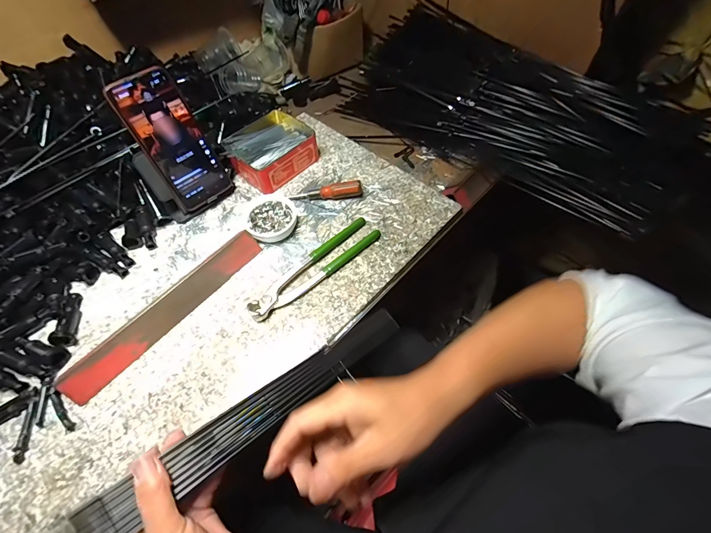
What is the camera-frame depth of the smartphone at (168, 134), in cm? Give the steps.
Opposite edges: (131, 75), (209, 205)
True size across the view ≈ 20.1 cm
Apparent size = √((209 - 131)² + (205 - 75)²) = 152 px
Focal length ≈ 340 px
Depth = focal length × true size / apparent size = 340 × 20.1 / 152 = 45.0 cm
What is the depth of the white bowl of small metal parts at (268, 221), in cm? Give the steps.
Opposite edges: (246, 218), (297, 218)
True size across the view ≈ 7.3 cm
Apparent size = 297 - 246 = 51 px
Depth = focal length × true size / apparent size = 340 × 7.3 / 51 = 48.7 cm
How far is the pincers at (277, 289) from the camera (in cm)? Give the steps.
Opposite edges: (258, 322), (379, 231)
True size across the view ≈ 19.7 cm
Apparent size = √((379 - 258)² + (322 - 231)²) = 151 px
Depth = focal length × true size / apparent size = 340 × 19.7 / 151 = 44.4 cm
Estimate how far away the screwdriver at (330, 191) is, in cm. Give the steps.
Opposite edges: (289, 198), (362, 187)
True size across the view ≈ 11.0 cm
Apparent size = √((362 - 289)² + (198 - 187)²) = 74 px
Depth = focal length × true size / apparent size = 340 × 11.0 / 74 = 50.5 cm
